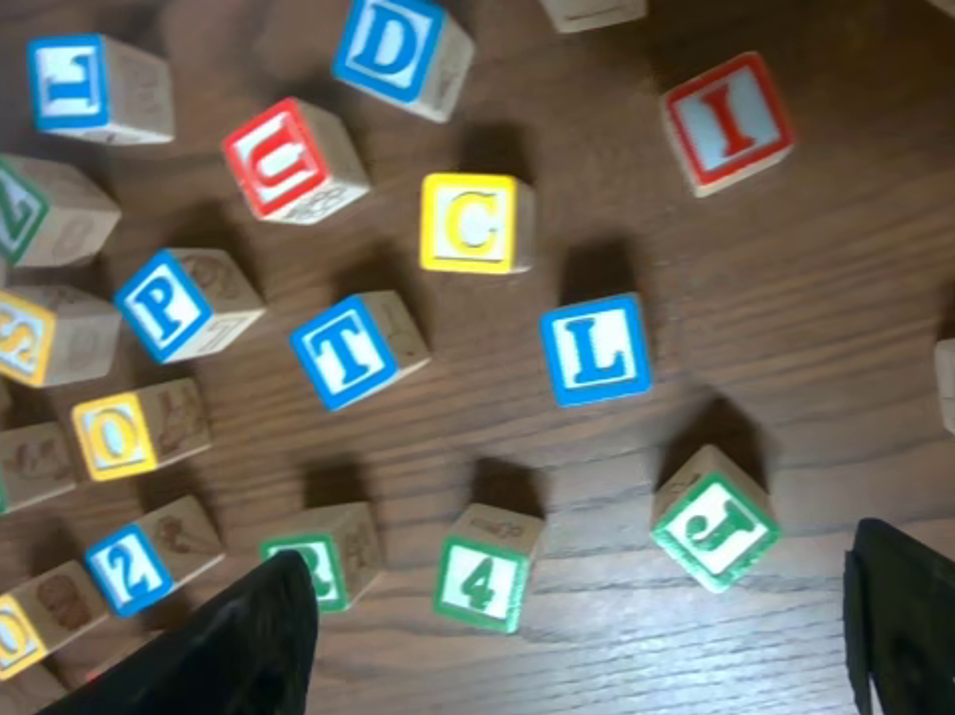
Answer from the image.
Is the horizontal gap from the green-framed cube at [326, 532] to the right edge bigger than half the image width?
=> Yes.
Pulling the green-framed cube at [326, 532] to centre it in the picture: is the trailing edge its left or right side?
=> Left.
